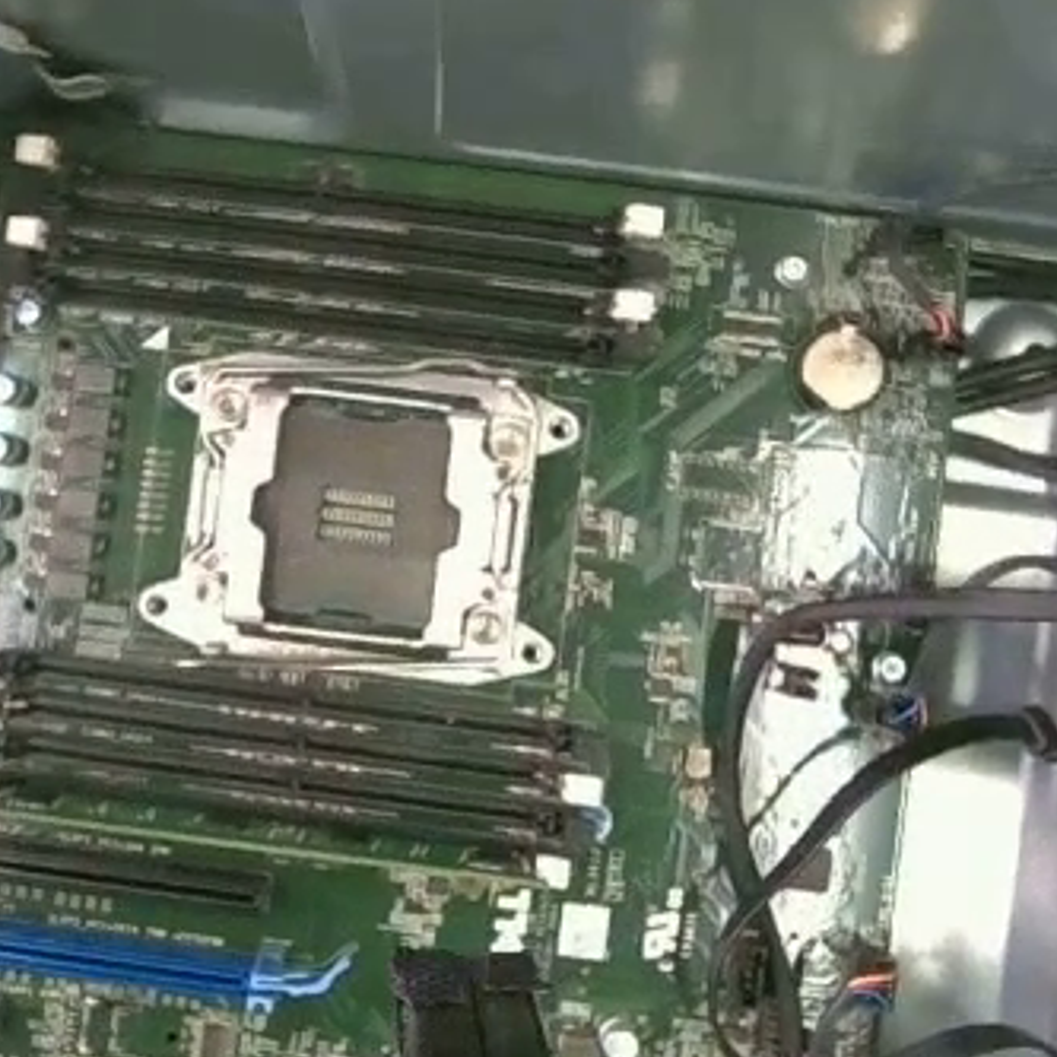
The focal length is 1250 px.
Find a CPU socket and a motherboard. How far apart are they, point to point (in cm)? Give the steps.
CPU socket: pixel (357, 528), depth ≈ 31.2 cm
Motherboard: pixel (252, 538), depth ≈ 30.7 cm
Gap across the image ≈ 2.6 cm
Depth gap = 31.2 - 30.7 = 0.5 cm
Straight-line distance = √(gap across the image² + depth gap²) = √(2.6² + 0.5²) = 2.6 cm
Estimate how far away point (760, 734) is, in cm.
30.9
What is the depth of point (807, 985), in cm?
30.5
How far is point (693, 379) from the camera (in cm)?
31.3
